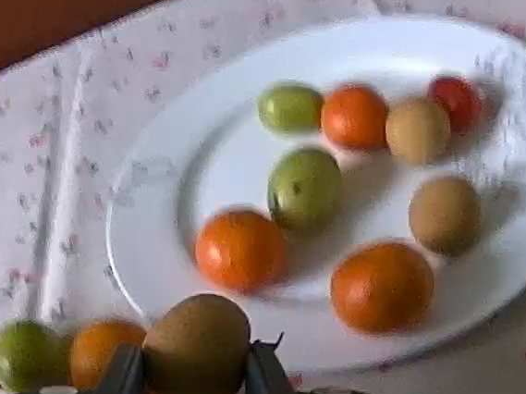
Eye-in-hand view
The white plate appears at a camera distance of 32.2 cm.
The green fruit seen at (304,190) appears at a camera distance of 25.5 cm.
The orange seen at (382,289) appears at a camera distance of 19.8 cm.
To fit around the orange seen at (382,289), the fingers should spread 3.2 cm.
